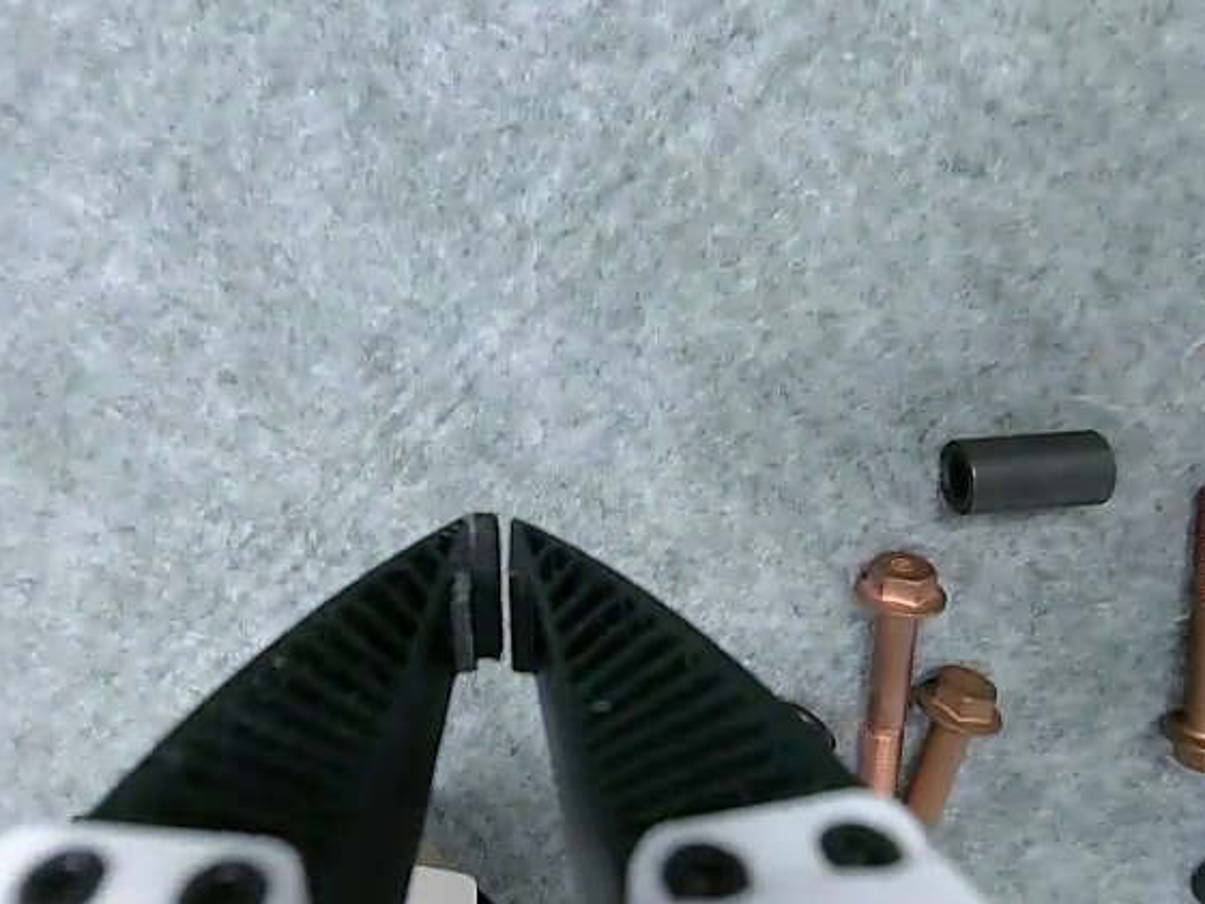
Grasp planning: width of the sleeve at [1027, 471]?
I'd say 0.7 inches.
